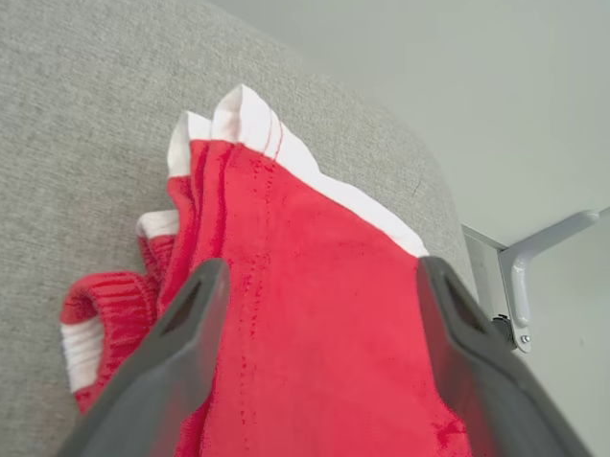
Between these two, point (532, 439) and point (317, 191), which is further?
point (317, 191)

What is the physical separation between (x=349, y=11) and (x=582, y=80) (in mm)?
319

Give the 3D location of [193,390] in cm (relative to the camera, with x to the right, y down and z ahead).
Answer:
(-2.0, 3.0, 8.6)

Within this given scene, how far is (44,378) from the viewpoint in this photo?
133 millimetres

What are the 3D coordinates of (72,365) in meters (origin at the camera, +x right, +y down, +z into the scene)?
(-0.067, 0.039, 0.134)

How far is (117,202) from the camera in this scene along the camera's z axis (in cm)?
17.3

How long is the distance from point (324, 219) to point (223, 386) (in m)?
0.07

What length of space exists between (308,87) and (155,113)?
0.361ft

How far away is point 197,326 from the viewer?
89 mm

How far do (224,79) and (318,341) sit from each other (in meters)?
0.16

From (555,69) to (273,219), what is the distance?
598mm

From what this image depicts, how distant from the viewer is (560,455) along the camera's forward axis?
0.06 metres

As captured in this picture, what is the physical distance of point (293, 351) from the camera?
13.1 cm

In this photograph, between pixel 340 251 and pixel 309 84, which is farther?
pixel 309 84

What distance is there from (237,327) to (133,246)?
61 mm

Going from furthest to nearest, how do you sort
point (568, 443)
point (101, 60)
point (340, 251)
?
1. point (101, 60)
2. point (340, 251)
3. point (568, 443)

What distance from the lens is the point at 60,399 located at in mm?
133

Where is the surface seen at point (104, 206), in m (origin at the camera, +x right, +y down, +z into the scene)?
(-0.072, -0.008, 0.169)

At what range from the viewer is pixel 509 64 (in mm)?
601

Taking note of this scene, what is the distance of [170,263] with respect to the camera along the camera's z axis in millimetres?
133

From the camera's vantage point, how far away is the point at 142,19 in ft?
0.77

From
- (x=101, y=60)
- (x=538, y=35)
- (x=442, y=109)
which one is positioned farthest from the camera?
(x=442, y=109)

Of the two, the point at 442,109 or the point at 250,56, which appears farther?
the point at 442,109
